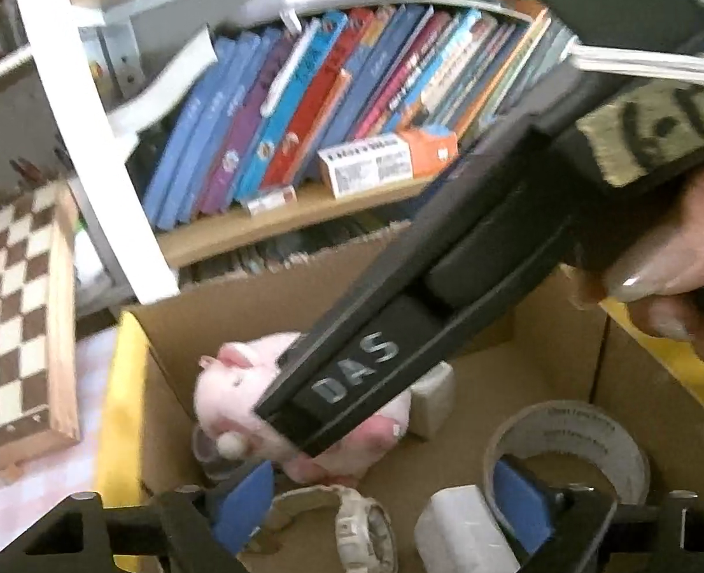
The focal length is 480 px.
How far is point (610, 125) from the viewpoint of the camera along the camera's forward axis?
2.46 inches

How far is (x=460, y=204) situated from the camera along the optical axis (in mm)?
73

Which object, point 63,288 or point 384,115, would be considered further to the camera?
point 384,115

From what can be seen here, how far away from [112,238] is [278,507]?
0.31m

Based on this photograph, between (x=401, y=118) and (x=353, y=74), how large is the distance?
0.08 meters

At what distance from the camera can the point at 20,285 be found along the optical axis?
1.172 ft

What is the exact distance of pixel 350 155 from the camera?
0.48 meters

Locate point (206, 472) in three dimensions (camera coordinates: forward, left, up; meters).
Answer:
(0.254, 0.087, -0.106)

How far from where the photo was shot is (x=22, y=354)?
1.054 feet

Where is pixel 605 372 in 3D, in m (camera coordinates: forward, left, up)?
(0.214, -0.129, -0.041)

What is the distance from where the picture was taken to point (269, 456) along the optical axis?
0.21 meters

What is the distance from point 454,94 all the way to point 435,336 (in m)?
0.50

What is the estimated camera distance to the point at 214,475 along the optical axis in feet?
0.83

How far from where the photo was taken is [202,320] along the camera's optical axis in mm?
255

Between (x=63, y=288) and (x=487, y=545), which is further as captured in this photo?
(x=63, y=288)

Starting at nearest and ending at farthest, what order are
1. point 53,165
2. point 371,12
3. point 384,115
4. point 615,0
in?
point 615,0
point 371,12
point 384,115
point 53,165

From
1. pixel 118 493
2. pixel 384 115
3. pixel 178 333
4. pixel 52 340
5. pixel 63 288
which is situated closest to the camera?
pixel 118 493

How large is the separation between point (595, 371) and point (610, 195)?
0.18 meters

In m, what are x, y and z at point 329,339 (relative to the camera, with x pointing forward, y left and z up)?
(0.093, 0.004, -0.010)

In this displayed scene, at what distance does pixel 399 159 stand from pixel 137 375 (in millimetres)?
359

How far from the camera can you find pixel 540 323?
275 millimetres

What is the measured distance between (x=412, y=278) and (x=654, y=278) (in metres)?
0.05

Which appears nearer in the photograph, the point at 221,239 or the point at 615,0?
the point at 615,0
